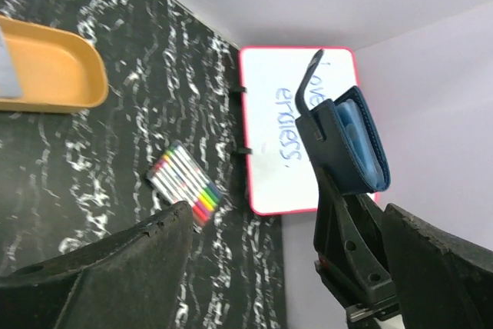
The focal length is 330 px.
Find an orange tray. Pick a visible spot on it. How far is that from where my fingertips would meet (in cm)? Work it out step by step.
Where the fingertips would meet: pixel (285, 210), depth ~ 14.9 cm
Orange tray: pixel (56, 59), depth ~ 44.9 cm
Forward = object depth - fingertip depth = 44.9 - 14.9 = 30.0 cm
Right of the fingertips ~ -31.9 cm
Down from the fingertips ~ -17.0 cm
Straight-line distance = sqrt(forward**2 + right**2 + down**2) = sqrt(30.0**2 + (-31.9)**2 + (-17.0)**2) = 47.0 cm
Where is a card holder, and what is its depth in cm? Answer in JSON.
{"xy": [336, 128], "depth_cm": 23.4}
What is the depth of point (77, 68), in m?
0.473
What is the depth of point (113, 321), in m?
0.083
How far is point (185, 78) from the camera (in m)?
0.670
